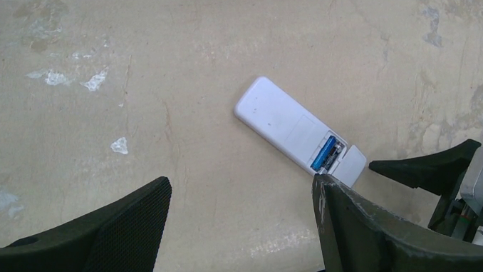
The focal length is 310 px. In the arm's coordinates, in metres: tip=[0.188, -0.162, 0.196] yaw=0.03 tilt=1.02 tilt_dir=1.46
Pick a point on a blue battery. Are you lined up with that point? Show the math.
Blue battery: pixel (316, 165)
Where the gripper would land if lowered straight down: (214, 179)
Gap right in the picture ~ 0.112 m
Gap up in the picture ~ 0.016 m
Picture right, in the arm's axes = (cos(yaw), sin(yaw)) = (cos(0.03), sin(0.03)) = (1.000, 0.030)
Picture up, in the arm's axes = (-sin(yaw), cos(yaw)) = (-0.030, 1.000)
Move = gap right * picture right + gap up * picture up = 0.112 * (1.000, 0.030) + 0.016 * (-0.030, 1.000) = (0.112, 0.019) m
New position = tip + move = (0.188, -0.162) + (0.112, 0.019) = (0.300, -0.143) m
Length of the move = sqrt(0.112**2 + 0.019**2) = 0.114 m
Lined up (within 0.02 m)? 0.114 >= 0.02, so no
